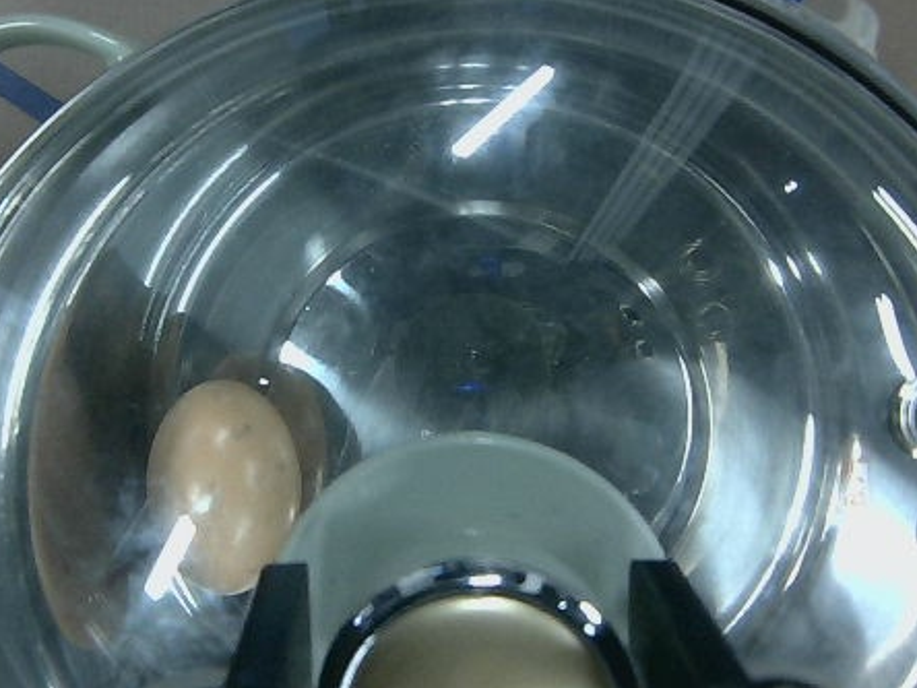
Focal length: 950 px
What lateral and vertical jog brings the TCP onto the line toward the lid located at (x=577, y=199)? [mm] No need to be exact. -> right 39 millimeters and up 66 millimeters
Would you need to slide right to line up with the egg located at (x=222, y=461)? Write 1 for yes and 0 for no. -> 0
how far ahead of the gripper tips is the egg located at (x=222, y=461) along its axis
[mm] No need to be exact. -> around 93 millimeters
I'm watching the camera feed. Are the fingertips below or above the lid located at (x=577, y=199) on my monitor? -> below
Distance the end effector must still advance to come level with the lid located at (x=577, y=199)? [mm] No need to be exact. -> around 114 millimeters
